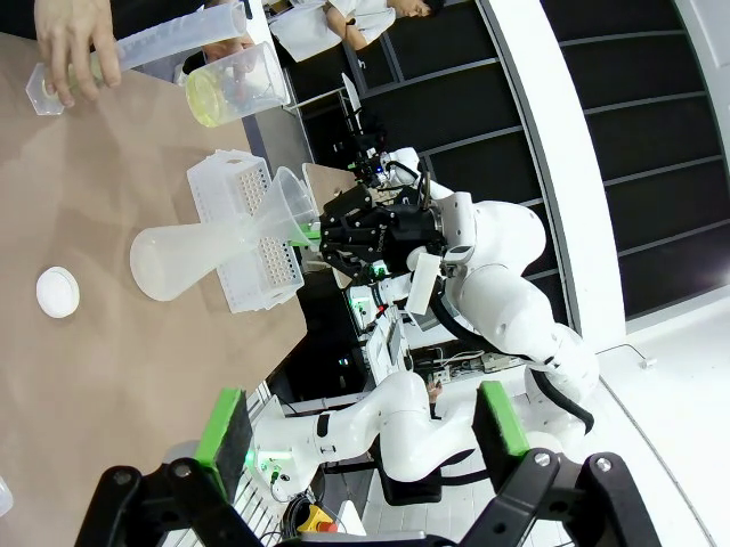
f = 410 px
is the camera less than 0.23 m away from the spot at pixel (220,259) No
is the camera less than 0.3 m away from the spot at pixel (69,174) No
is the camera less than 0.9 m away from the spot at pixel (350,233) Yes
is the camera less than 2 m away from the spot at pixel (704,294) No
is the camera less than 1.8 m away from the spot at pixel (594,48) No
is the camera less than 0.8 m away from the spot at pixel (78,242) Yes
